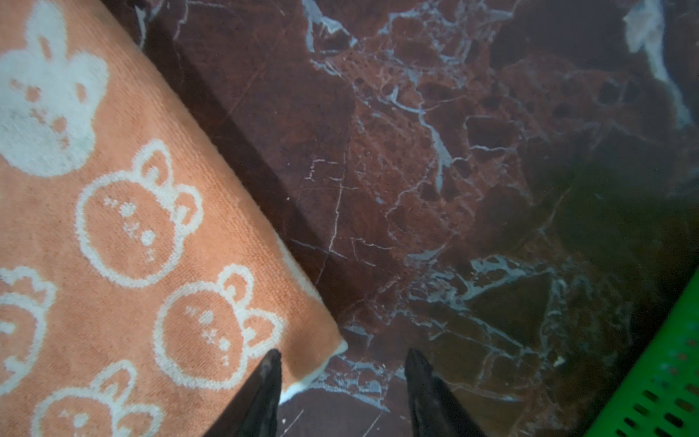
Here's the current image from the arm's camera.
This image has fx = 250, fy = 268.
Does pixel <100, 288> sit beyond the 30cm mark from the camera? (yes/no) no
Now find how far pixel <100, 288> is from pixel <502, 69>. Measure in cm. 21.8cm or so.
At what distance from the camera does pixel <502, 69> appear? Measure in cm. It's about 12.1cm away.
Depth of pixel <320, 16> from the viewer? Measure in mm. Its depth is about 116mm.
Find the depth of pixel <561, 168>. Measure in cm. Approximately 12.6cm.
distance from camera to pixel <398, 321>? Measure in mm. 128mm from the camera.
